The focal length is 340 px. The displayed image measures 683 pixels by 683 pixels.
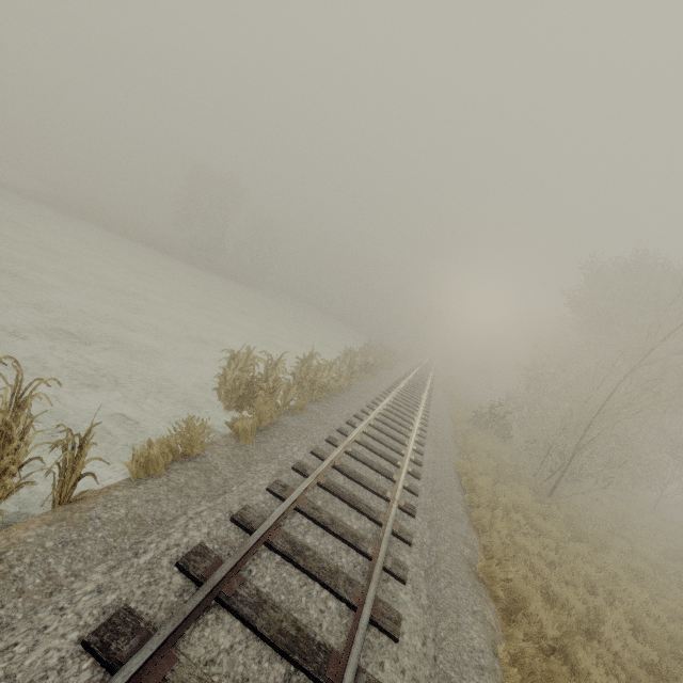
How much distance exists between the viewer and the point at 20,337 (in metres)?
8.30

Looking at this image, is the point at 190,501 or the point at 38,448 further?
the point at 38,448

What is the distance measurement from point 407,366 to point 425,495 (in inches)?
1134

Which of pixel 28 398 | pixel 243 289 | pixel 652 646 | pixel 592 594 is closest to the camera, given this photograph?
pixel 28 398

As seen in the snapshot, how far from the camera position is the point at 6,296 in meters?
10.1

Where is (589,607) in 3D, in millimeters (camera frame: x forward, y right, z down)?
(7535, 5475, 5875)

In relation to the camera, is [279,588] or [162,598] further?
[279,588]

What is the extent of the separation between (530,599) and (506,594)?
51cm

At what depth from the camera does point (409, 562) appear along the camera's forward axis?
17.9 ft

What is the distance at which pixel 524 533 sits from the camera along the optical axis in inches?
407

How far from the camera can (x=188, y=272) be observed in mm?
33250

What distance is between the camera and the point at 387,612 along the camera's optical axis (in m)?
4.26

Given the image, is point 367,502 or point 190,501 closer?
point 190,501

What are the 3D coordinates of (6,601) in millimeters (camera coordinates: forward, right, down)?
(2840, -2782, 2161)

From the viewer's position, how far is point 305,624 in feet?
11.9

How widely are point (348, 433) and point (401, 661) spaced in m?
5.71

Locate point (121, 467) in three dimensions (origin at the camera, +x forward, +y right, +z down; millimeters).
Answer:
(5816, -3753, 2154)

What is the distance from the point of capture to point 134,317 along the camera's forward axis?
44.9 ft

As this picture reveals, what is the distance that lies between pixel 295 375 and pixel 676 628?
12.1m

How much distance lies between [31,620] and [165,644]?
3.51ft

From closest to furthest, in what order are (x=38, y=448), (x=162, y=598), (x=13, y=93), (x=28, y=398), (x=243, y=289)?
1. (x=162, y=598)
2. (x=28, y=398)
3. (x=38, y=448)
4. (x=243, y=289)
5. (x=13, y=93)

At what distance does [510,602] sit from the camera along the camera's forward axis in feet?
20.7
